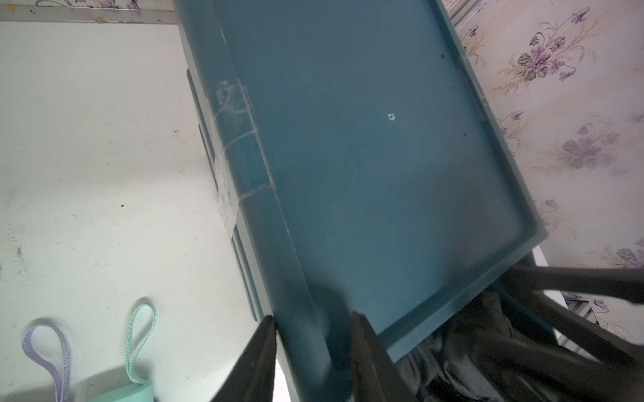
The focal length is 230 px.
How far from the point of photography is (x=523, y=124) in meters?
0.568

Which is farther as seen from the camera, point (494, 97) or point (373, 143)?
point (494, 97)

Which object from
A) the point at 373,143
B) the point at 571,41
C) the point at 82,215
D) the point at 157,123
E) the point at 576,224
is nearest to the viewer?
the point at 373,143

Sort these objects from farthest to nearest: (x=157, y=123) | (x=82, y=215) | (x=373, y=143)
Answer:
1. (x=157, y=123)
2. (x=82, y=215)
3. (x=373, y=143)

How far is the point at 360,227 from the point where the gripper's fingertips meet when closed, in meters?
0.048

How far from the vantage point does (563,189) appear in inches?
21.15

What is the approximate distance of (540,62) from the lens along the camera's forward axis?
514mm

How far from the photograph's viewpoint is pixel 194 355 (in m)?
0.258

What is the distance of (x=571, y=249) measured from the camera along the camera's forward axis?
0.553 metres

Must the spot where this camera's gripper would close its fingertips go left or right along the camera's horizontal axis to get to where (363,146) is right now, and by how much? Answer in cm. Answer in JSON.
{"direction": "right", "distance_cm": 2.6}

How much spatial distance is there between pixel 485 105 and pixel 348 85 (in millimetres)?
118

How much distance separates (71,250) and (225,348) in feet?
0.640

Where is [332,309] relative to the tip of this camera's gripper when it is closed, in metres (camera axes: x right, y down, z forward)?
(0.007, -0.002, 0.010)

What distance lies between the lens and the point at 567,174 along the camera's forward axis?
1.724 ft

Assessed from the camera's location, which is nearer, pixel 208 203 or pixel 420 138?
pixel 420 138

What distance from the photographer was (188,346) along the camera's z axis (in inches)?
10.13

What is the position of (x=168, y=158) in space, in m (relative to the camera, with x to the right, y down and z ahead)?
(-0.195, -0.049, 0.294)

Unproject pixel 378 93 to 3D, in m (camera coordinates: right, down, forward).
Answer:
(0.037, -0.061, 0.139)

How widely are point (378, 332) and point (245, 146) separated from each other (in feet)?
0.340

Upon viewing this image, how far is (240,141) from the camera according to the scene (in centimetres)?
9.1

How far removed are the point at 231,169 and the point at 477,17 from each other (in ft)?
2.619

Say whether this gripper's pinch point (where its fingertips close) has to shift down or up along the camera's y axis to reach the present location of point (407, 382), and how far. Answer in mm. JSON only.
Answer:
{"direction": "down", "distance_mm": 41}

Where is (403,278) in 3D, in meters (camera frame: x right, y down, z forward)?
(0.046, 0.041, 0.122)

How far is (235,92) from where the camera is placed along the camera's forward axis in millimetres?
95

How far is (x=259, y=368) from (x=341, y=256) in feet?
0.185

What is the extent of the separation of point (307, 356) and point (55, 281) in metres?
0.304

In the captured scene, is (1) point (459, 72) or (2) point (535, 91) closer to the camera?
(1) point (459, 72)
